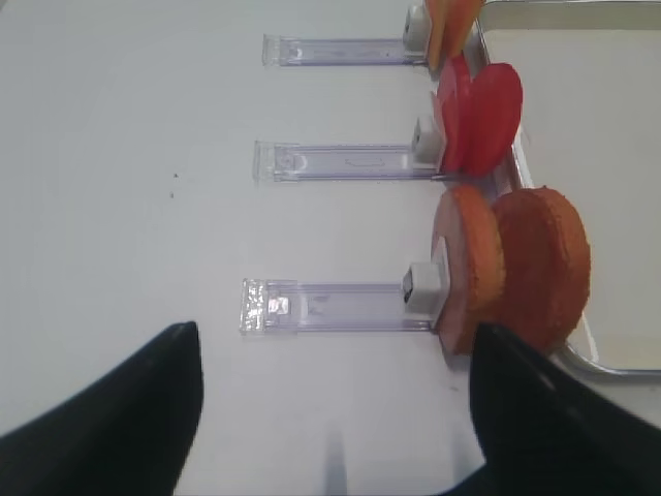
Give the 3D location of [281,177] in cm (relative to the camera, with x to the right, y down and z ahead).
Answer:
(-4.0, -3.8, 40.3)

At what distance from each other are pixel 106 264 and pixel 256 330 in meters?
0.120

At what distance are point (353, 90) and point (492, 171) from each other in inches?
6.14

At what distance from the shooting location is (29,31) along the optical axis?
0.501 m

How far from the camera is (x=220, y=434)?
0.298 metres

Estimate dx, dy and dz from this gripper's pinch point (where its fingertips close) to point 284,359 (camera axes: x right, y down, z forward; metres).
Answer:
(-0.031, 0.057, 0.201)

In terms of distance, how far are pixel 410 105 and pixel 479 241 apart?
0.738 ft

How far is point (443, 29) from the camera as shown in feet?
1.416

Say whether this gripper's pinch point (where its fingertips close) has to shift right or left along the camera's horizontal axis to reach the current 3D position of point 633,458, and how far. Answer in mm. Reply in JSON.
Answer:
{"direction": "right", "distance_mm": 38}

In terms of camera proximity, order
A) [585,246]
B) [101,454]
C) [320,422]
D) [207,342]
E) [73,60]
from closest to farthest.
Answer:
1. [101,454]
2. [585,246]
3. [320,422]
4. [207,342]
5. [73,60]

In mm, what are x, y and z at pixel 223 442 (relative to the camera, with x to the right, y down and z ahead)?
(-63, 126, 296)

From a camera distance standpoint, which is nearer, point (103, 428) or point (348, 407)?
point (103, 428)

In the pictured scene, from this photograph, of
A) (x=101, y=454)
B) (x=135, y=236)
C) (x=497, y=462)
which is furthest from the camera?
(x=135, y=236)

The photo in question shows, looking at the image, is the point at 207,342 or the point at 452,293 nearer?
the point at 452,293

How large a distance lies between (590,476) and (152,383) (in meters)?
0.071

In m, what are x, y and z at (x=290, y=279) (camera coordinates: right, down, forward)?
(-0.029, 0.038, 0.353)

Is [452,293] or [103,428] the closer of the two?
[103,428]

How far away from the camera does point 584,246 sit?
25.9cm

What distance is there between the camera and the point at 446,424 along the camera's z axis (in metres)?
0.302

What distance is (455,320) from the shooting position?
27.8cm

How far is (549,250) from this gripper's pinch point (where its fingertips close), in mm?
183

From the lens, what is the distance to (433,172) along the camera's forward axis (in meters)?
0.404

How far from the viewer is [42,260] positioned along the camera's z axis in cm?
36.0

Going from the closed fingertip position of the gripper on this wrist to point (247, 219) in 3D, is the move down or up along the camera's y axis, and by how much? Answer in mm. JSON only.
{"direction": "up", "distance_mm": 32}

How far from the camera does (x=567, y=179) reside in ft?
1.328

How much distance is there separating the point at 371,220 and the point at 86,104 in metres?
0.272

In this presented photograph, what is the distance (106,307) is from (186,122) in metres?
0.173
